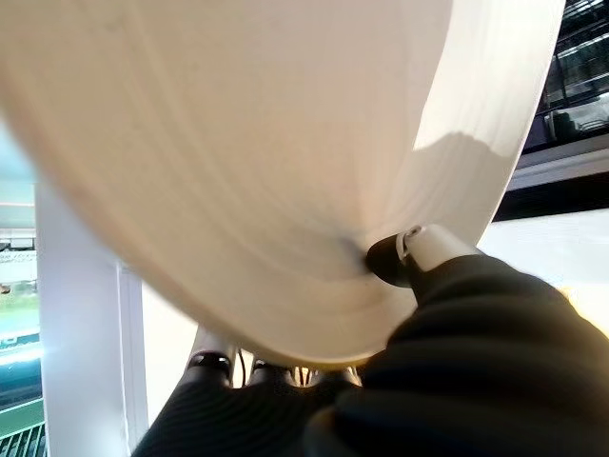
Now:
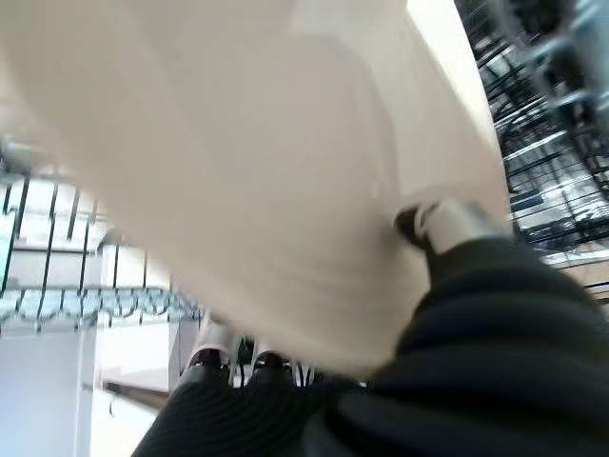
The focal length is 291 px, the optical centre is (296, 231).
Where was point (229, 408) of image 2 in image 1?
on the gripper
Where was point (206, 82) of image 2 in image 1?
out of view
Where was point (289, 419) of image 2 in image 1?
on the gripper
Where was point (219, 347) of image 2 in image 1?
on the gripper
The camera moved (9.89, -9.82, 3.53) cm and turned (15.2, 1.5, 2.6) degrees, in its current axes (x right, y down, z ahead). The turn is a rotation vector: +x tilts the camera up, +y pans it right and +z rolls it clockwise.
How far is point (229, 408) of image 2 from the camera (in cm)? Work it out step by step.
Same point in image 1: it moves with the camera, so can't triangulate
Depth ≈ 6.2 cm
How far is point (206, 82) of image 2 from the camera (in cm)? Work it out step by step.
Same point in image 1: out of view, so can't triangulate
Depth ≈ 8.2 cm
